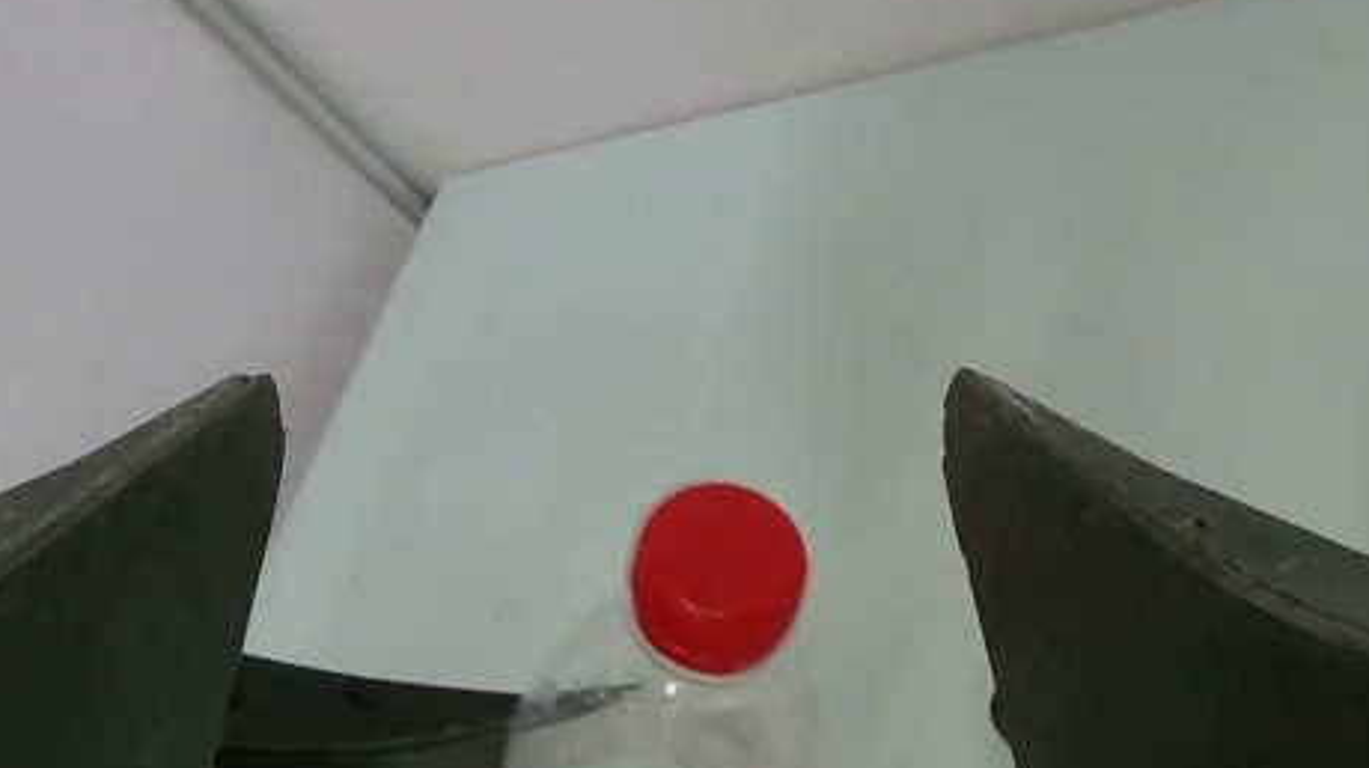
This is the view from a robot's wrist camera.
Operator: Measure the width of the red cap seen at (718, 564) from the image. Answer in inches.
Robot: About 1.2 in across.
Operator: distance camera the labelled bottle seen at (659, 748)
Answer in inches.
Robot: Around 9.2 in.
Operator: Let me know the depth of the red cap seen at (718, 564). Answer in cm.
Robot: I'd estimate 20.6 cm.
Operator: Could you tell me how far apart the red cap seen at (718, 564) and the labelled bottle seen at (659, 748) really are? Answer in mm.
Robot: Around 52 mm, point to point.
